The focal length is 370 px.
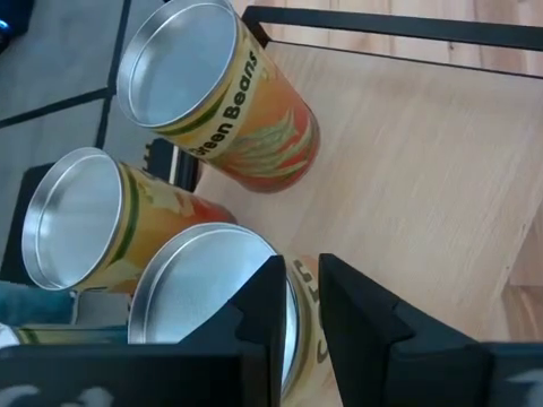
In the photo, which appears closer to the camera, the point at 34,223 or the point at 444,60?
the point at 34,223

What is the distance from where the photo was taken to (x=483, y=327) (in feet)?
0.55

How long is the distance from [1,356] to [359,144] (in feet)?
0.69

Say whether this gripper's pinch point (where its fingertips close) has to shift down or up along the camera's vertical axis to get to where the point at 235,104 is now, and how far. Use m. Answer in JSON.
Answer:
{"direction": "up", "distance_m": 0.063}

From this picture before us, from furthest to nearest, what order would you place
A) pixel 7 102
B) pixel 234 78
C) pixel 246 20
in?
pixel 7 102
pixel 246 20
pixel 234 78

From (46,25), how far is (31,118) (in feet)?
2.62

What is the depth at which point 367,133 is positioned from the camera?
221 millimetres

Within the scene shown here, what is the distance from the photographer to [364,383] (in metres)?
0.07

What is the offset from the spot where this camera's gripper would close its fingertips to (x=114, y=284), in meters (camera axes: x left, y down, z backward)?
(0.081, 0.017, -0.058)

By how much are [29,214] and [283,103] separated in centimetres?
14.0

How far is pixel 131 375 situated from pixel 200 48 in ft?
0.49

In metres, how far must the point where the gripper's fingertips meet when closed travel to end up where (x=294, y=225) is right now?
0.12

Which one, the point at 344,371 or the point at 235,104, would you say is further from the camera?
the point at 235,104

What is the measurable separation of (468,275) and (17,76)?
132.00 inches

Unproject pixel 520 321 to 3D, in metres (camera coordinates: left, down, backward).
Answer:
(-0.193, 0.092, -0.283)

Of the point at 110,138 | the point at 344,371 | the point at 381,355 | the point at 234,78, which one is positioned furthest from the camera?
the point at 110,138

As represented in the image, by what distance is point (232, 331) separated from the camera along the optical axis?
0.202 feet

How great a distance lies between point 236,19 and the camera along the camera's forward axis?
15.3 cm

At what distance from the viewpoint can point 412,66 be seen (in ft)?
0.72

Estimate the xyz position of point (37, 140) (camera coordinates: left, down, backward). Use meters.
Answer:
(1.494, -0.401, -2.309)

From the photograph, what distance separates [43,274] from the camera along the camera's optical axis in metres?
0.17

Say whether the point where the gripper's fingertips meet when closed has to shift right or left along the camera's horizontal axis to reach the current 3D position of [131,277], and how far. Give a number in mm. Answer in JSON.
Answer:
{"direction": "left", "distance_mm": 74}

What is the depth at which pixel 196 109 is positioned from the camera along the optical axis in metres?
0.15

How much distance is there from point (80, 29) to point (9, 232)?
4.625 feet

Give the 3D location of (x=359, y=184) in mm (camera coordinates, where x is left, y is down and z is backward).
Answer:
(-51, -11, -214)

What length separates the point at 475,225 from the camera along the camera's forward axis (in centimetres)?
18.1

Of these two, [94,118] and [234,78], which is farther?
[94,118]
